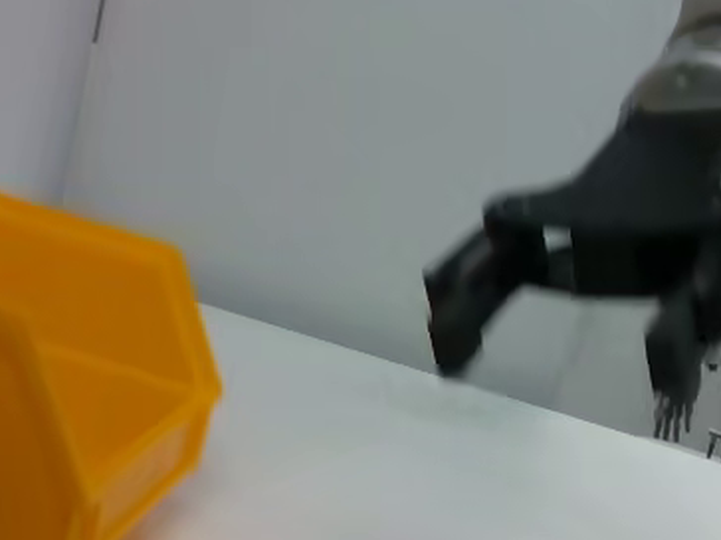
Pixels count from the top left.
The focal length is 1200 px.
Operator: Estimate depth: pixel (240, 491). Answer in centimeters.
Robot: ~59.7cm
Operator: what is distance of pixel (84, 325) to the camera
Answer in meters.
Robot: ~0.543m
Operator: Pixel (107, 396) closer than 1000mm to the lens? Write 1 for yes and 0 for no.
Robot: 1
